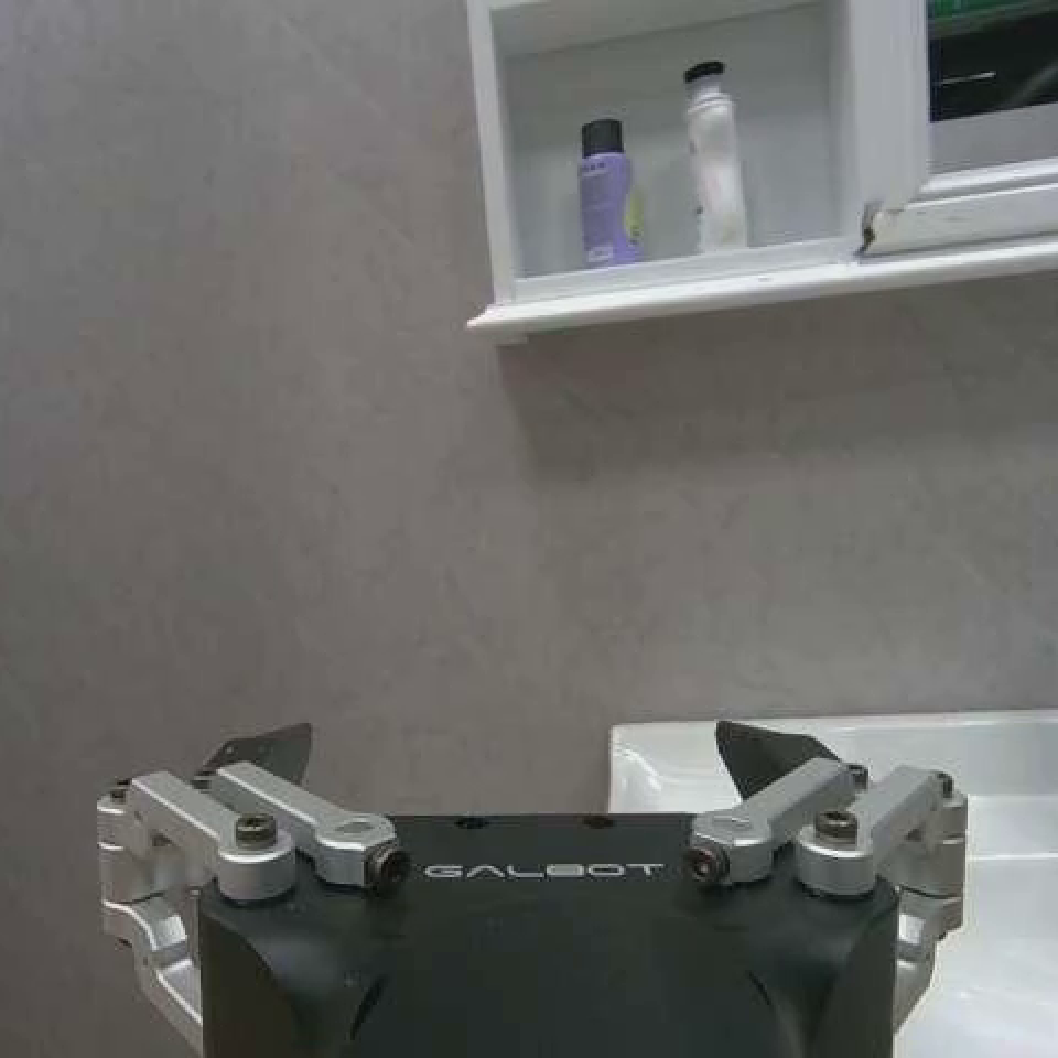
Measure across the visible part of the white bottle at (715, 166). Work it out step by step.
Physical span ≈ 14.7 cm
Opposite edges: (704, 63), (725, 249)
Apparent span = √((725 − 704)² + (249 − 63)²) = 187 px
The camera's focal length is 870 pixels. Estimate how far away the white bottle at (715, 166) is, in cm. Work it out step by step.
Depth = focal length × physical span / apparent span = 870 × 14.7 / 187 = 68.4 cm
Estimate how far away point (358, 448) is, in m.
0.84
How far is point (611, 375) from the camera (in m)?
0.78
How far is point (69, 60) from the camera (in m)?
0.83
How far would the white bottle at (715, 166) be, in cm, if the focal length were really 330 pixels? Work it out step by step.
Depth = focal length × physical span / apparent span = 330 × 14.7 / 187 = 25.9 cm
